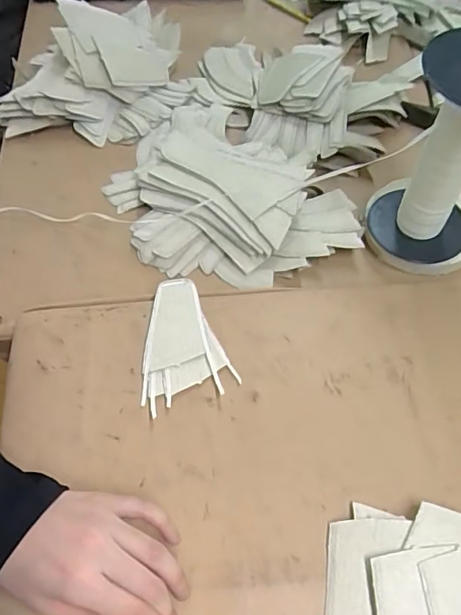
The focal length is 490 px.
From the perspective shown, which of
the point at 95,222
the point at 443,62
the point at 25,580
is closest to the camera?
the point at 25,580

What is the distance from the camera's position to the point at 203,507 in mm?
352

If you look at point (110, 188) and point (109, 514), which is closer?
point (109, 514)

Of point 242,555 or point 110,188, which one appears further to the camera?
point 110,188

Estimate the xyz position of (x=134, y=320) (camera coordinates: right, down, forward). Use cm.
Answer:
(-8.5, 1.3, 43.4)

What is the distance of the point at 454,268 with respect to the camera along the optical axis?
486 mm

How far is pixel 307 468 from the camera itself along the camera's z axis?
0.371 metres

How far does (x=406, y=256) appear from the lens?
0.496 metres

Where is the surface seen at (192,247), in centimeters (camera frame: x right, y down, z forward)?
(-3.9, -5.8, 50.4)

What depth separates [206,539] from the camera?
34.0cm

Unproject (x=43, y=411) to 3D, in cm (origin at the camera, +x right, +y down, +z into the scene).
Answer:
(-15.1, 8.4, 38.7)

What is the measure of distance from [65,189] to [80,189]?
19mm

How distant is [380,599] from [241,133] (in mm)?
485

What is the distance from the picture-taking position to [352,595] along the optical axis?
1.023ft

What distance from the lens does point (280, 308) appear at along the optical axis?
442 millimetres

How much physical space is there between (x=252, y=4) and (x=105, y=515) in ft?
2.229

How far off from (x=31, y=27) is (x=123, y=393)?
61.7cm

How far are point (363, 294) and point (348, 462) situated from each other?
152 mm

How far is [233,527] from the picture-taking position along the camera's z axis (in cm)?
34.6

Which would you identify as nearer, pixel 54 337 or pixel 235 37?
pixel 54 337

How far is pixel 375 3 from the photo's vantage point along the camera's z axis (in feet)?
2.144

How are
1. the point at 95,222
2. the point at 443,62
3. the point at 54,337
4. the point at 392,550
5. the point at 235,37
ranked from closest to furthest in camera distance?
the point at 392,550 → the point at 443,62 → the point at 54,337 → the point at 95,222 → the point at 235,37

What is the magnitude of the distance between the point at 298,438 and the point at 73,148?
0.427m
